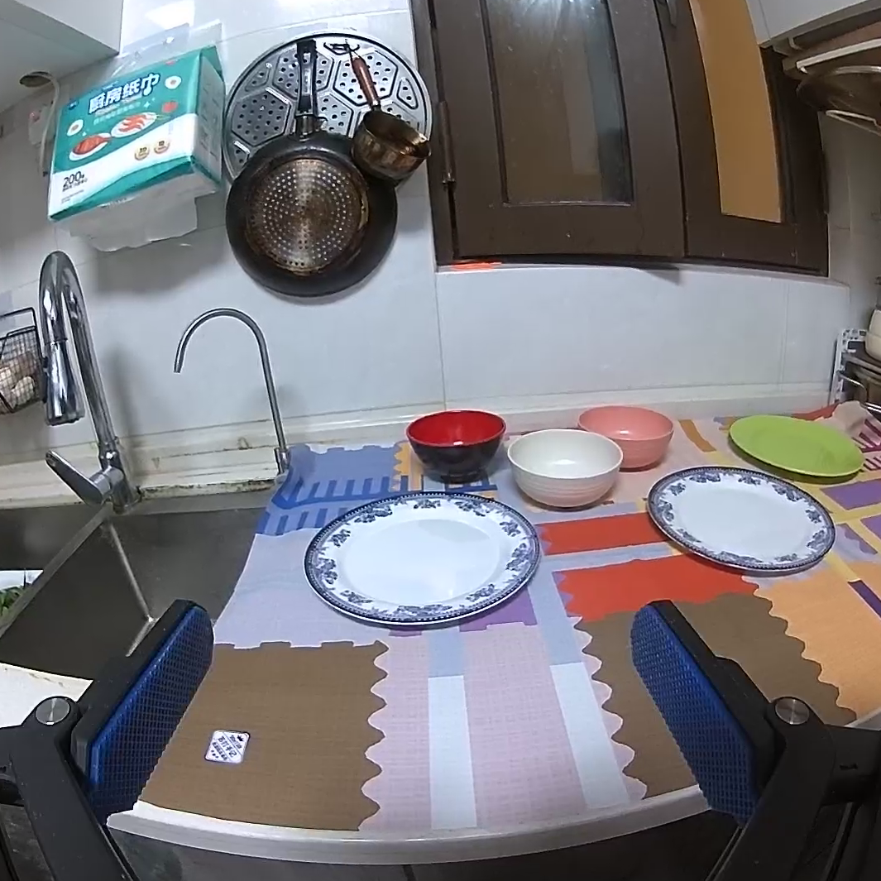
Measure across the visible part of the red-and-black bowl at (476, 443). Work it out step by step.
True size ≈ 9.6 cm
Edges: (412, 445), (499, 445)
Size in the image = 499 − 412 = 87 px
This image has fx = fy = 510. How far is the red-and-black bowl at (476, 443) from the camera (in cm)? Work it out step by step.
Distance from the camera = focal length × true size / size in the image = 510 × 9.6 / 87 = 56.3 cm
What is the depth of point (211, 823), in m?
0.216
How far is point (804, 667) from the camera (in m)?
0.265
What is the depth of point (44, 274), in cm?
39.0
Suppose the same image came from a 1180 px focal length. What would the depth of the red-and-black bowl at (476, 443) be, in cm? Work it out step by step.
Distance from the camera = focal length × true size / size in the image = 1180 × 9.6 / 87 = 130.2 cm
